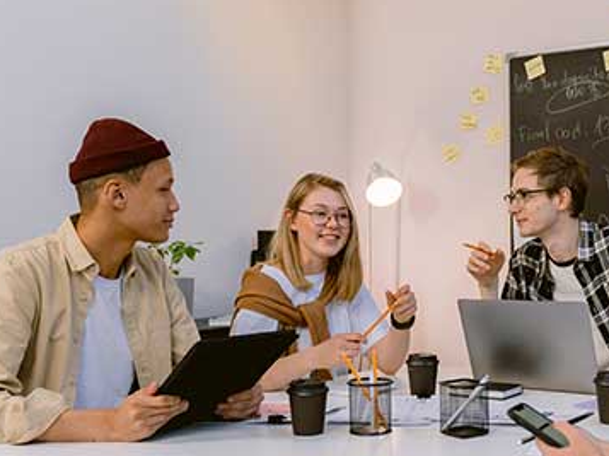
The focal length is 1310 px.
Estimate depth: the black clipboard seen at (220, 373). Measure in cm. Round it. Roughly 278 cm
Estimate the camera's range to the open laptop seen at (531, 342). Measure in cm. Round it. Roughly 314 cm
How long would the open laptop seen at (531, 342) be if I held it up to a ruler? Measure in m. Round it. Roughly 0.32 m
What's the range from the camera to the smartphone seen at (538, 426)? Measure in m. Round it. Roughly 2.41 m
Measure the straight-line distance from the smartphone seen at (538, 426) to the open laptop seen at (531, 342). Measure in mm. Roughly 745 mm
